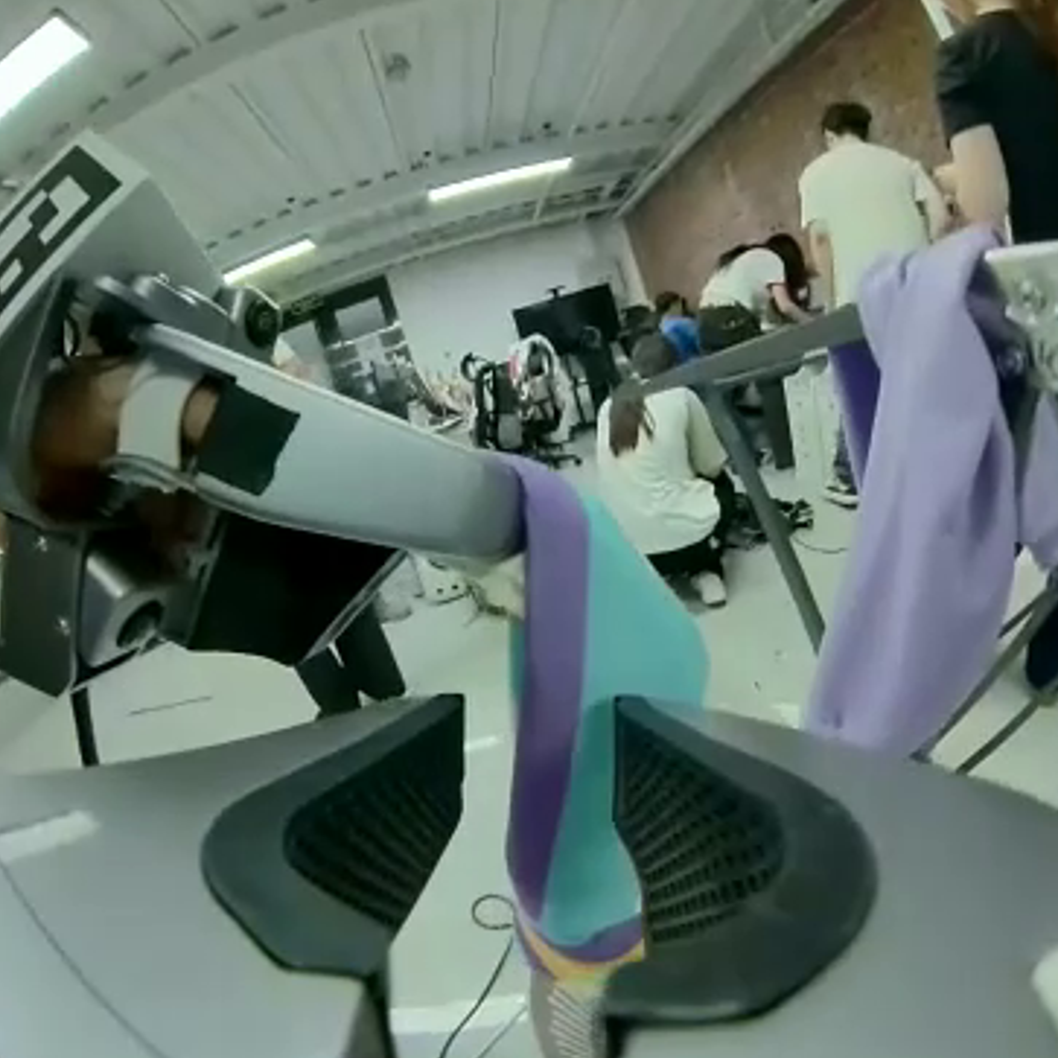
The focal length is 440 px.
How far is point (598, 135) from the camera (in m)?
3.303
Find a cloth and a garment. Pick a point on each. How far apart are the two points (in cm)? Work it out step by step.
Cloth: pixel (910, 642), depth ≈ 16.2 cm
Garment: pixel (657, 488), depth ≈ 133.0 cm
Difference across the image ≈ 21.9 cm
Depth difference = 133.0 - 16.2 = 116.8 cm
Total distance = √(difference across the image² + depth difference²) = √(21.9² + 116.8²) = 118.8 cm
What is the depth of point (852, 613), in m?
0.207
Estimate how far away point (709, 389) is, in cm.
41.4
